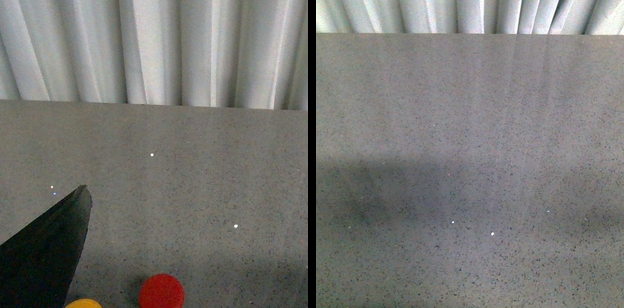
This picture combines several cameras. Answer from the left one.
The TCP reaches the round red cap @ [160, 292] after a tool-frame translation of 2.5 centimeters to the left, 16.4 centimeters down and 6.7 centimeters forward.
